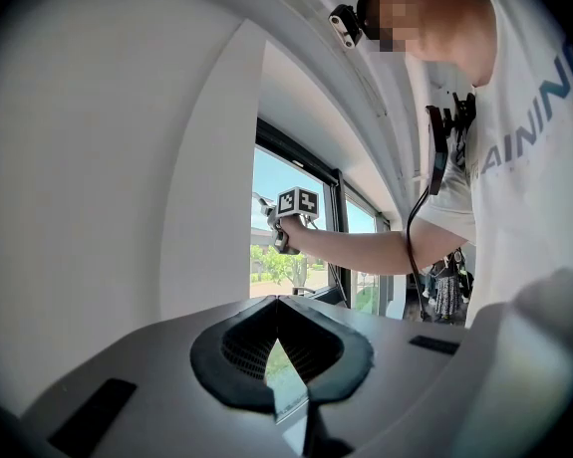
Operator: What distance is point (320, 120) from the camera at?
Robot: roughly 64.4 centimetres
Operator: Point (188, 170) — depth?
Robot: roughly 12.4 centimetres
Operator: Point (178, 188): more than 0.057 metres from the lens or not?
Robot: yes
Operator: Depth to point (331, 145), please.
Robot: roughly 83.5 centimetres
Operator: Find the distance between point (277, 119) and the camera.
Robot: roughly 64.0 centimetres
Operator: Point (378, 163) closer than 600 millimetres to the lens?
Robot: no
